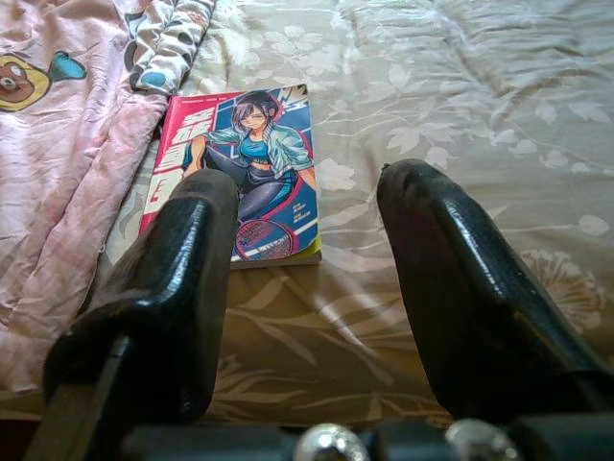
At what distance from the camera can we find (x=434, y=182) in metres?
0.08

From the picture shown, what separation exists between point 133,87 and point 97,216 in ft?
0.55

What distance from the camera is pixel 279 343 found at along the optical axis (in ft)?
0.98

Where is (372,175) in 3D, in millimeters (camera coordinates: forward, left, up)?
(348, -61, 45)

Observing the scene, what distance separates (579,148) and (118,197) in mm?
418

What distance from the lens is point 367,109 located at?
403mm

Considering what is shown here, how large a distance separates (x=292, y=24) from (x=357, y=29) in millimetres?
88

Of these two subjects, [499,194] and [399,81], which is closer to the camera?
[499,194]

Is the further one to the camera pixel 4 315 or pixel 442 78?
pixel 442 78

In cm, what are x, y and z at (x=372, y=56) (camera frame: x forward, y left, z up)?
(46.7, -8.3, 20.5)

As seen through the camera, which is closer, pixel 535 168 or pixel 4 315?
pixel 4 315

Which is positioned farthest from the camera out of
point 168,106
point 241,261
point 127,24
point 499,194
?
point 127,24

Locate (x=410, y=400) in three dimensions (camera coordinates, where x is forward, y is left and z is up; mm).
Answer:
(358, -99, -165)

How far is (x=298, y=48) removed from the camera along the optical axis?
1.574ft

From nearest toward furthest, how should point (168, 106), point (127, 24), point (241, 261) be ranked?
point (241, 261)
point (168, 106)
point (127, 24)

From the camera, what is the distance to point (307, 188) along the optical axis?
12.48 inches

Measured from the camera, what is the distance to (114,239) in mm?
309

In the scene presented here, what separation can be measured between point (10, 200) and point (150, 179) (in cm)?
11.2

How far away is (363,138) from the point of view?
0.38m

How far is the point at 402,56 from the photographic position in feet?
1.52

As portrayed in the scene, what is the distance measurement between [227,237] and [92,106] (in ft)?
1.24

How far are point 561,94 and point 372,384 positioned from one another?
1.179 ft

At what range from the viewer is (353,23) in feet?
1.70
